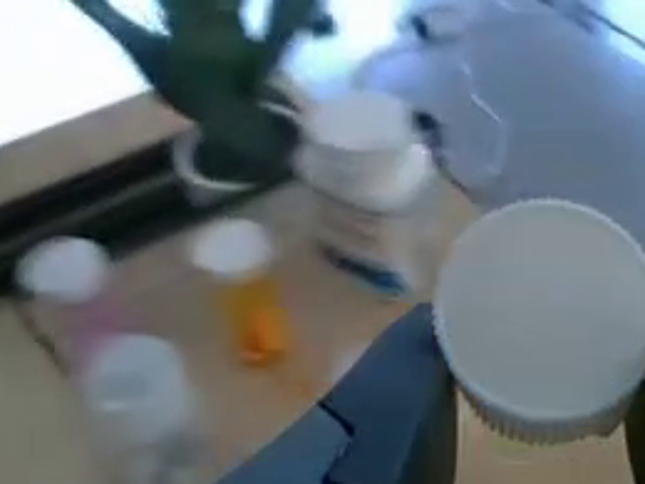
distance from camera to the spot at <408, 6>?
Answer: Depth: 246.8 cm.
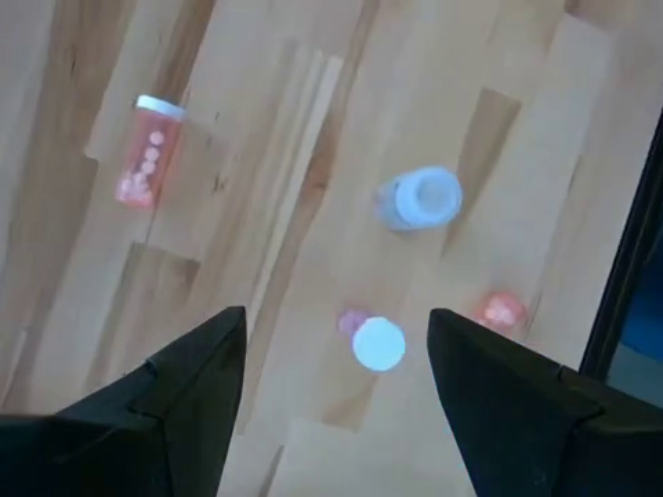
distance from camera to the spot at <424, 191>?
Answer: Depth: 23.7 cm.
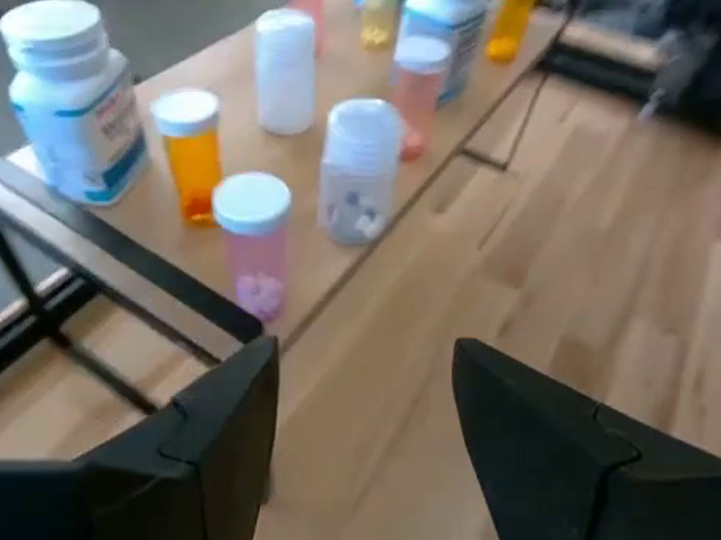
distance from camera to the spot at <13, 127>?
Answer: Depth: 184.8 cm.
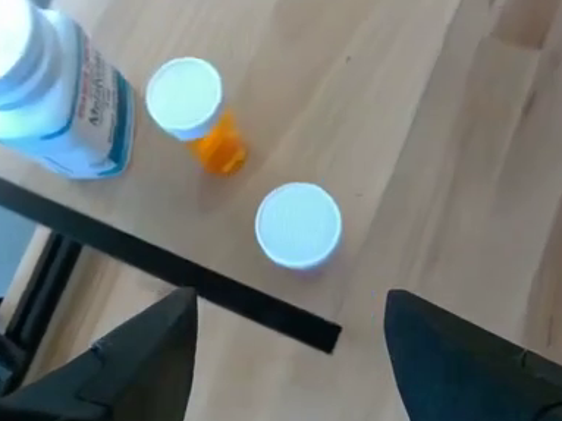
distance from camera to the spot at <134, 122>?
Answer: Depth: 22.3 cm.
